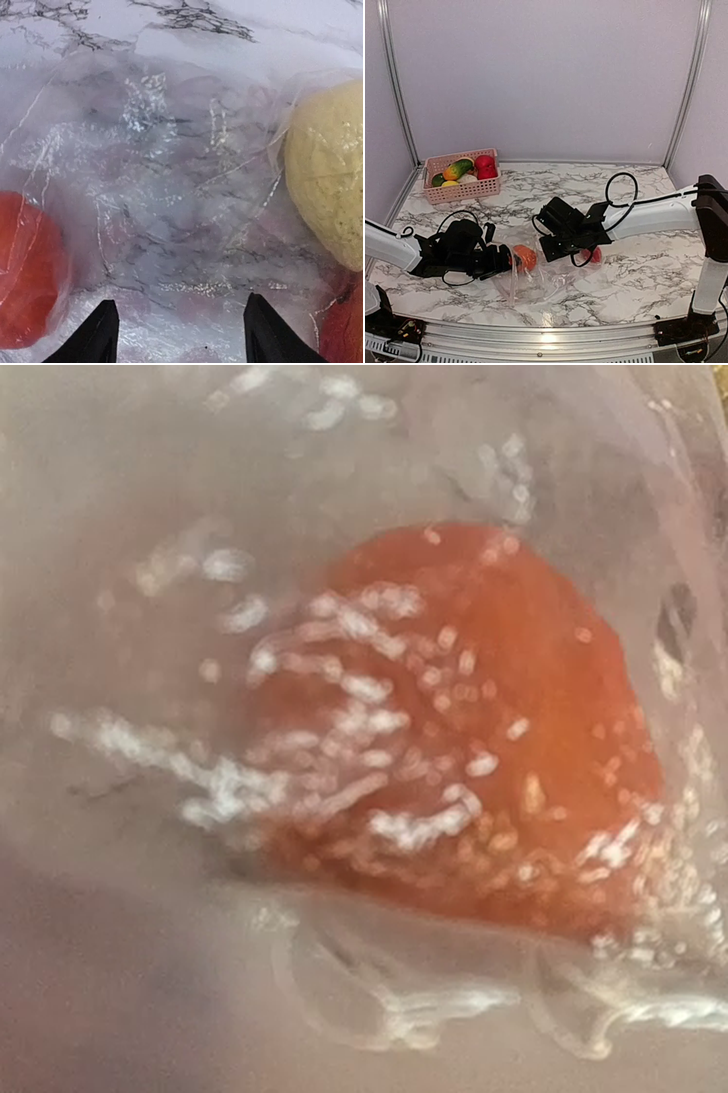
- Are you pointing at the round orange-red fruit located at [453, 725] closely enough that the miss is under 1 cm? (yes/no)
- No.
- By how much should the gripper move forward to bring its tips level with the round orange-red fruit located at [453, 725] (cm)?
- Looking down the gripper's axis, the fingertips are behind the round orange-red fruit located at [453, 725] by 3.9 cm.
